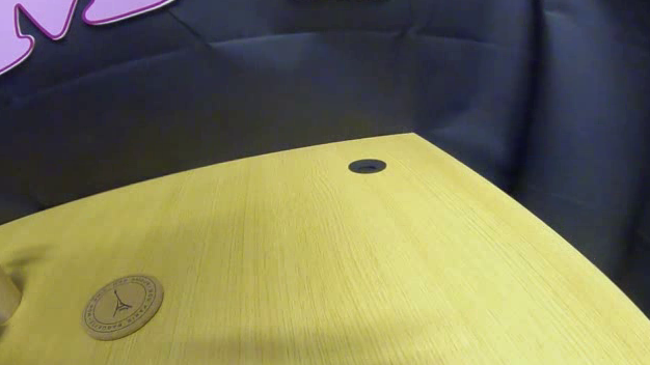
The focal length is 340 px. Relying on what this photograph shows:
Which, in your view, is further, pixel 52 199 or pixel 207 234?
pixel 52 199

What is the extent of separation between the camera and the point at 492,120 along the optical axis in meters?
0.573

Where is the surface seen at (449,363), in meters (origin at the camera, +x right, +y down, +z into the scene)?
(0.082, 0.126, 0.171)

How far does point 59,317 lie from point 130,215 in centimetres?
22.9

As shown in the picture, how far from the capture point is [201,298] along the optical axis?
263 millimetres

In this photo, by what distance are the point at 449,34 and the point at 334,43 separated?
20.5 centimetres

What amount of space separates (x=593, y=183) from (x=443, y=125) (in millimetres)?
310

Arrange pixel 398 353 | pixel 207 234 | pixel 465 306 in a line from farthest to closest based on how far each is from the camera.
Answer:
pixel 207 234, pixel 465 306, pixel 398 353

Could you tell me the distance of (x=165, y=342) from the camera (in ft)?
0.702

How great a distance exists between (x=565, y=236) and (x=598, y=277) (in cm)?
31.0

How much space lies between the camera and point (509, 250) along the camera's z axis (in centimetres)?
26.8

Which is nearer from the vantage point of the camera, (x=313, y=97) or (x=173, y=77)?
(x=173, y=77)

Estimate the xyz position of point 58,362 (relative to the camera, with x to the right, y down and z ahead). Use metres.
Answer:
(-0.244, 0.168, 0.184)

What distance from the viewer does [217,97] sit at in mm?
514

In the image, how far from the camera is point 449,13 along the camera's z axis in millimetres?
491

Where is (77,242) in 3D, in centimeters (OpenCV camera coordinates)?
(-36.8, 8.1, 38.9)

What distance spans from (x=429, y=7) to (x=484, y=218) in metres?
0.421

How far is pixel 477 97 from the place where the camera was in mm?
574

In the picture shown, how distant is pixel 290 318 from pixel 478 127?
54.3 cm

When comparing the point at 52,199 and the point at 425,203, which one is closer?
the point at 425,203

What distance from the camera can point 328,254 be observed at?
30.5cm

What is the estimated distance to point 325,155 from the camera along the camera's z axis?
1.851 ft

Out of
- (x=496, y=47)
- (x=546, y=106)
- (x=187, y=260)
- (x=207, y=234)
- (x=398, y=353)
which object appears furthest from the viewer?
(x=496, y=47)
